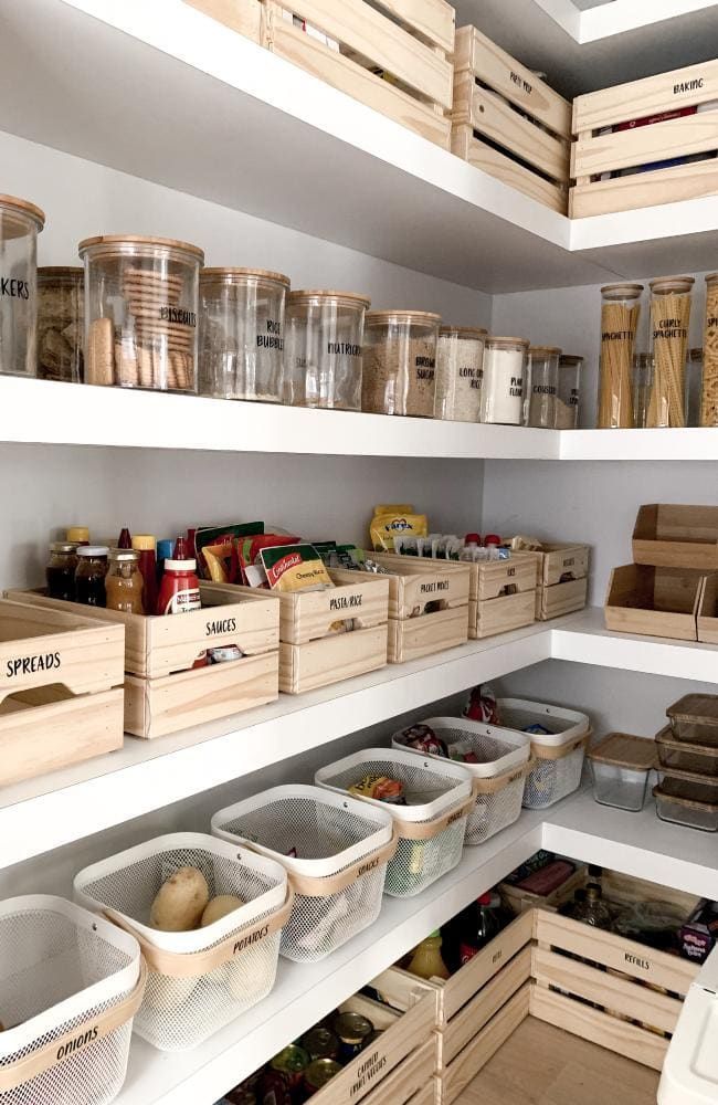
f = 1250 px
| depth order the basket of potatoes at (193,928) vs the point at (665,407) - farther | The point at (665,407). |
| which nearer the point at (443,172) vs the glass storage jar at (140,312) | The glass storage jar at (140,312). |
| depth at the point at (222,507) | 1.89 metres. |
